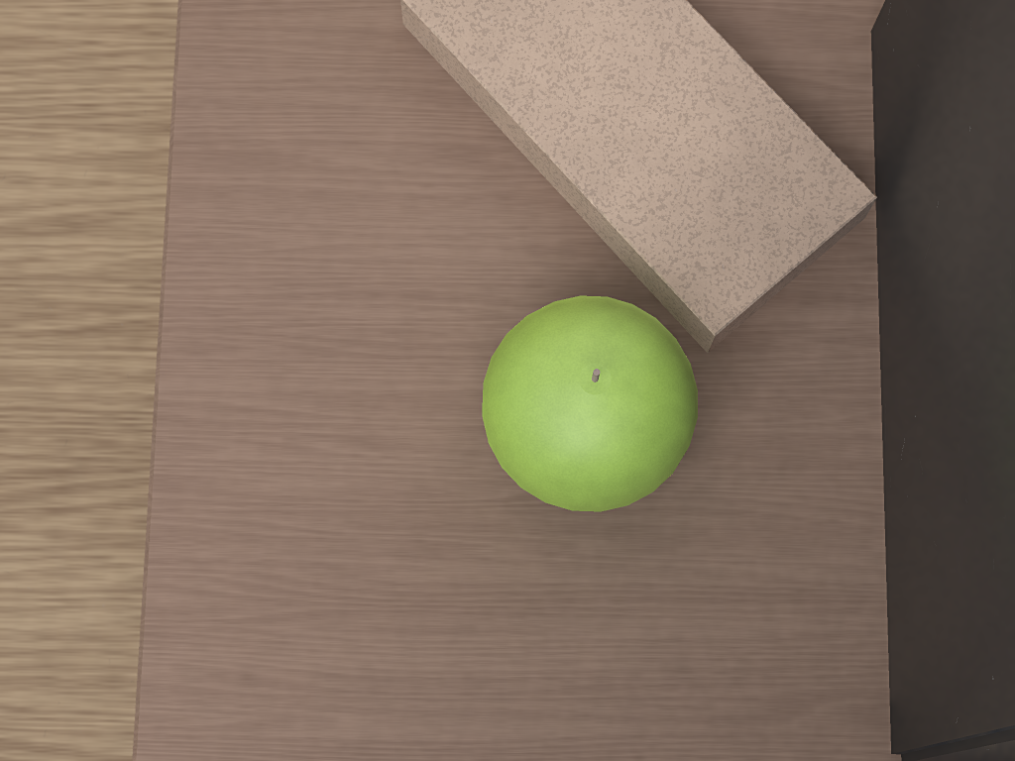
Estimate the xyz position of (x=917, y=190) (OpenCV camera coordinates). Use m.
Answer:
(0.156, -0.072, 0.698)

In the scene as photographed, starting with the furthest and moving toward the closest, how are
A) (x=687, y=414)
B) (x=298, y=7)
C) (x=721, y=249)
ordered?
(x=298, y=7) → (x=721, y=249) → (x=687, y=414)

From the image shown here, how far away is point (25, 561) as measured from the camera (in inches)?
53.02

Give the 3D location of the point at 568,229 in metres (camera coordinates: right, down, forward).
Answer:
(0.026, -0.064, 0.772)

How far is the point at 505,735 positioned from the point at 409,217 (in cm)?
21.8

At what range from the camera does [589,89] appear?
2.487ft

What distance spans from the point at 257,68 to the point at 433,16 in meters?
0.082

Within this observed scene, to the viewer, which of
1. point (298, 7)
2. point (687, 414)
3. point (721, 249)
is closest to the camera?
point (687, 414)

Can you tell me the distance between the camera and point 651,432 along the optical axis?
0.680 m

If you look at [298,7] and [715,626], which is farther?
[298,7]

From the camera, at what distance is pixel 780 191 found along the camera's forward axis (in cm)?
74.8

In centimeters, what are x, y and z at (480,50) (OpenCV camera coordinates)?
(-1.1, -13.7, 76.2)

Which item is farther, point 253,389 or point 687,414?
point 253,389

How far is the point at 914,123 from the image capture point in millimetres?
706

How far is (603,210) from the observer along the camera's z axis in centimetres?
74.5

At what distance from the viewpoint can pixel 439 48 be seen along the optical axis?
0.772m

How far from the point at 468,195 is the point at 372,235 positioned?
0.044 meters

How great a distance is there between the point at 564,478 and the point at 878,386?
0.504 feet

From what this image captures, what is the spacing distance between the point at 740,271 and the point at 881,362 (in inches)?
2.84

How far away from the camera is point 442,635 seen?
28.72 inches

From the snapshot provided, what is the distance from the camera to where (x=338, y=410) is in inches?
29.59

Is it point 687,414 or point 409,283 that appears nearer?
point 687,414

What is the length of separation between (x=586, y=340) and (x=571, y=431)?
35 mm
